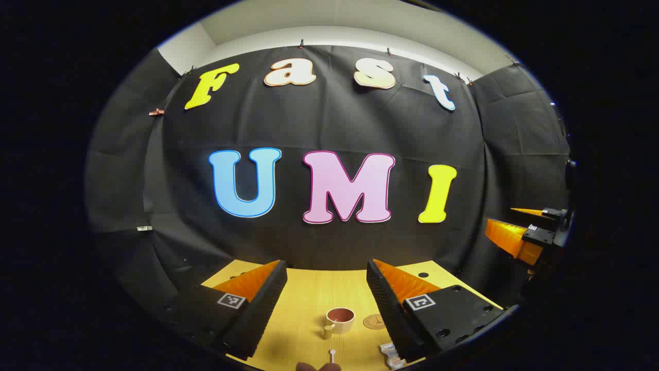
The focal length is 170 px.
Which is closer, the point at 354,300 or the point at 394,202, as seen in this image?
the point at 354,300

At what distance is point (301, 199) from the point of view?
626 millimetres

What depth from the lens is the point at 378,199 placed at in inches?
25.02

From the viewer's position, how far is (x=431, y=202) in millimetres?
632

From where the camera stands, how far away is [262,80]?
520 millimetres

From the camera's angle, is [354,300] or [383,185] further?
[383,185]

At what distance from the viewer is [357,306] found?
0.438 meters

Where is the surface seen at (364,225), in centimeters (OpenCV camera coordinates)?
(14.3, 16.4, 65.5)

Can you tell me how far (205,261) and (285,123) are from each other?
854mm

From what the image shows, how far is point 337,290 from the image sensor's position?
0.537 meters

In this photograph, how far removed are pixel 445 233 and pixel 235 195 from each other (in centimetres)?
98.8

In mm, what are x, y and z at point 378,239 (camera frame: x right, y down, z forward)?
(212, 242, 667)

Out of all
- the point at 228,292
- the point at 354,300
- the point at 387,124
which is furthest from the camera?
the point at 387,124

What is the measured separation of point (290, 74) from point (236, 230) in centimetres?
81.0

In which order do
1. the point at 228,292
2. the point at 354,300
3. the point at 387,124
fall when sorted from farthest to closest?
the point at 387,124 → the point at 354,300 → the point at 228,292

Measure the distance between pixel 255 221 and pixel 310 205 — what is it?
0.831ft

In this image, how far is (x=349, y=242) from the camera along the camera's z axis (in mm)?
667

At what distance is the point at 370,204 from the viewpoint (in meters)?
0.638

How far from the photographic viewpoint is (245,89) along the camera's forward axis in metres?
0.518

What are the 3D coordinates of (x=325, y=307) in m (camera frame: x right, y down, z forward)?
(-0.013, 0.455, 0.435)

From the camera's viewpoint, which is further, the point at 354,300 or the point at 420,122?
the point at 420,122

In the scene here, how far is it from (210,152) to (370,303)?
3.009 ft

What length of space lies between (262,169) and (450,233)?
3.082 feet
